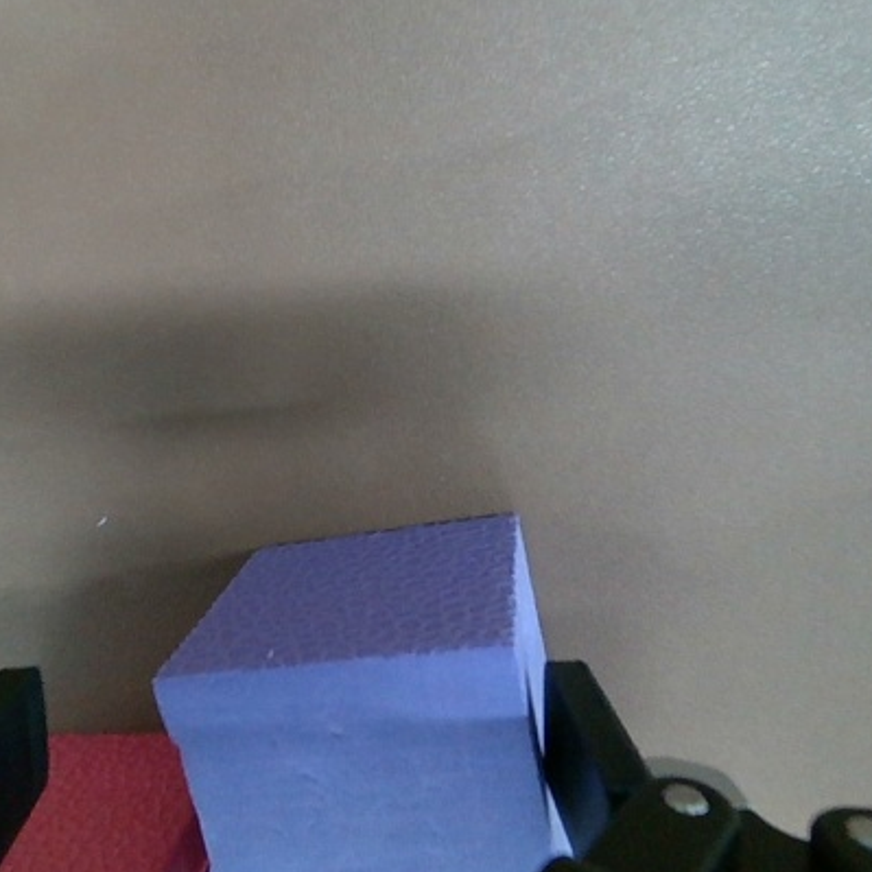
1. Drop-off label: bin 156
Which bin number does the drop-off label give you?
Bin 156
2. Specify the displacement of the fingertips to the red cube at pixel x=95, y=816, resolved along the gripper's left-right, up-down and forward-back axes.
Left: 4.3 centimetres, down: 3.7 centimetres and forward: 1.1 centimetres.
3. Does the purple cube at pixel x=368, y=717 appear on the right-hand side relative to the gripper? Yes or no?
Yes.
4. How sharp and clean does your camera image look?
Slightly soft and grainy
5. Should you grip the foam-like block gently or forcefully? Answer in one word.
Gently
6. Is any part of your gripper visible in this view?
Yes, black parts of my gripper show along the lower edges.
